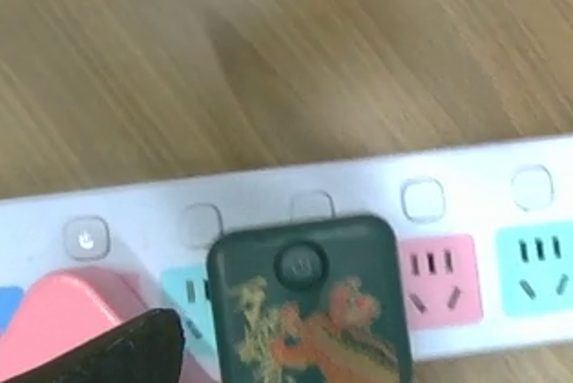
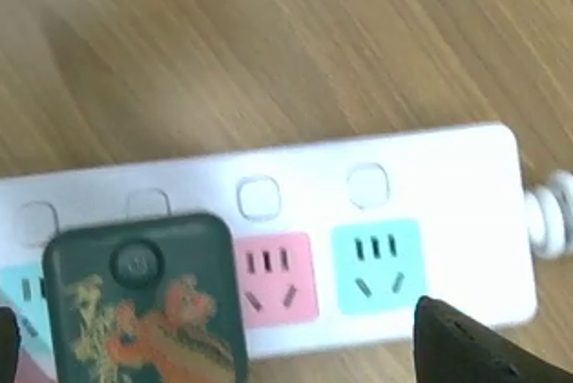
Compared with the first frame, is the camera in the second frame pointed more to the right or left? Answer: Right.
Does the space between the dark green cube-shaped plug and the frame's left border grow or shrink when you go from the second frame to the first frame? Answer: Grow.
